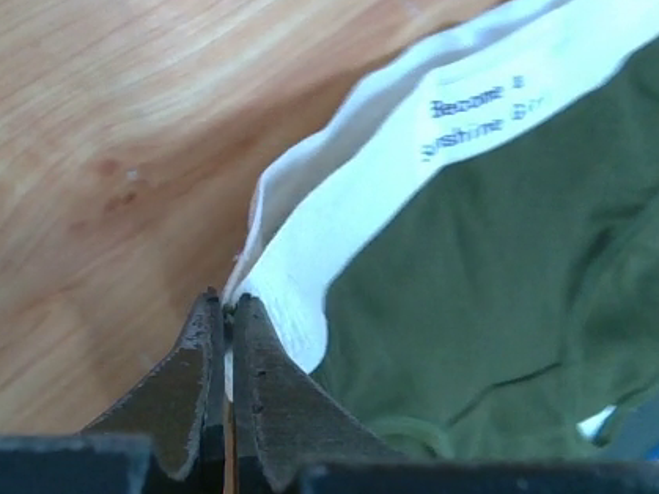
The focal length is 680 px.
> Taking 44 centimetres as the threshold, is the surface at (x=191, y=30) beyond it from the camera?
No
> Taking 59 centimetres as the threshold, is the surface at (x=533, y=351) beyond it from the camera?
No
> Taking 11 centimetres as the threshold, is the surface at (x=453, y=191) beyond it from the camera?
Yes
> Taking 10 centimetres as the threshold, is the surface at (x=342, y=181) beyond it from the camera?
Yes
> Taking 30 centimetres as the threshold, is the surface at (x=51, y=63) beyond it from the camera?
No
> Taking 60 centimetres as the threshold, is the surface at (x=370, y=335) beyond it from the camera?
No
